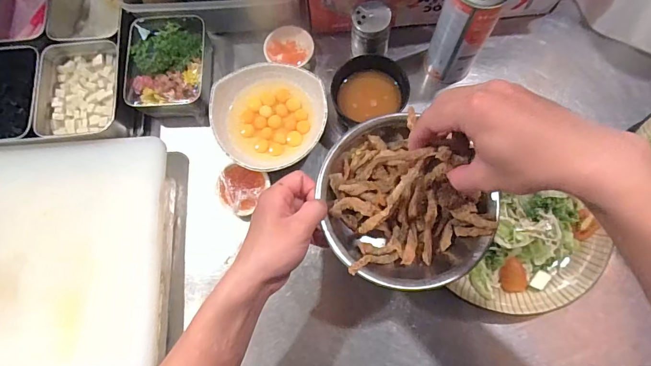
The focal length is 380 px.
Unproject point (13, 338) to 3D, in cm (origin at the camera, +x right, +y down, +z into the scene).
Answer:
(-36.0, 17.9, 43.7)

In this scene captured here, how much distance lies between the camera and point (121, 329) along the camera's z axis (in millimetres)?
450

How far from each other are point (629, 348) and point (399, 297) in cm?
26.8

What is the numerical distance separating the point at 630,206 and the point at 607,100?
0.378 m

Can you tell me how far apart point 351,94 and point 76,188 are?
1.221 feet

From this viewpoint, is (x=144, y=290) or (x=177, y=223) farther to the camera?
(x=177, y=223)

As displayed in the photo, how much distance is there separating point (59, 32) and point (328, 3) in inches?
15.59

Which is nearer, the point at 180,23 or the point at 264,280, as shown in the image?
the point at 264,280

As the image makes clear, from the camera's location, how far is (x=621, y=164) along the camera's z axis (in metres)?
0.228

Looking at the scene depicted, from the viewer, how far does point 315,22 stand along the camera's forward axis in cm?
54.3

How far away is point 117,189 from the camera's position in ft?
1.570

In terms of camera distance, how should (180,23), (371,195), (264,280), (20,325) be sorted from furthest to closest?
1. (180,23)
2. (20,325)
3. (371,195)
4. (264,280)

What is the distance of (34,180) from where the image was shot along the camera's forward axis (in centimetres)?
47.9

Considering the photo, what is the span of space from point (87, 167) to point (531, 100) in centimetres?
50.8

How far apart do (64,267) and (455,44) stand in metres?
0.548

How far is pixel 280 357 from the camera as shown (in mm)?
463

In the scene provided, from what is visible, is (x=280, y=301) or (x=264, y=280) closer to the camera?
(x=264, y=280)

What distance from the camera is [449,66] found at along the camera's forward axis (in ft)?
1.625

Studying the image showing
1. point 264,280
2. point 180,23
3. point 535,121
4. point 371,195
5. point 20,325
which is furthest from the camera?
point 180,23

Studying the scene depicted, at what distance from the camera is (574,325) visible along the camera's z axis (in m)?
0.456

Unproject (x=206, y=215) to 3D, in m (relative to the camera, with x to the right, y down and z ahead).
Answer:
(-0.171, 0.047, 0.544)

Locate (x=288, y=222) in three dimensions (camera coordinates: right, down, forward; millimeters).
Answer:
(-33, 35, 334)

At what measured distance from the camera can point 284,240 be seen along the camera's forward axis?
32.8cm
